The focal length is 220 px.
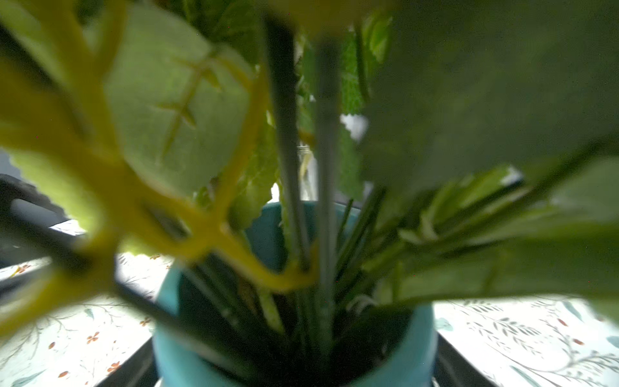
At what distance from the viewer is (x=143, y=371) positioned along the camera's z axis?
0.061 m

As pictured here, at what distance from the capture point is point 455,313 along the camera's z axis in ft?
0.928

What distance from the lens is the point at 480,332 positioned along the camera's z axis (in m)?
0.263

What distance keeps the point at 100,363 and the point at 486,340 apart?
1.427ft

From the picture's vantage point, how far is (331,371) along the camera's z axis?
0.061 m

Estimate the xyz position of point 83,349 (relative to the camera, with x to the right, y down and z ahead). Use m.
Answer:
(-0.245, 0.173, 0.248)

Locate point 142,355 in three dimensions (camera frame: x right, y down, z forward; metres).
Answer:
(-0.047, 0.048, 0.066)

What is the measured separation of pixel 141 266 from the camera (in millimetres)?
360

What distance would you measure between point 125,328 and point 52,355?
0.069m

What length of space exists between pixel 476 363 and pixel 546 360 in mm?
78

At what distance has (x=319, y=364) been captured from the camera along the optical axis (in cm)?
6.7

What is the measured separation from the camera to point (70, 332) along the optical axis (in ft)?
0.872

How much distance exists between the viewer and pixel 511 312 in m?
0.283

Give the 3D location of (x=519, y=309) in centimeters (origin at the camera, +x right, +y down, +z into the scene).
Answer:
(29.5, 15.0, 28.8)

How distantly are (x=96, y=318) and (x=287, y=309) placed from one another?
1.136 ft

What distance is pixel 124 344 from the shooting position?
0.252m

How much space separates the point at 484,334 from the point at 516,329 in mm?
43
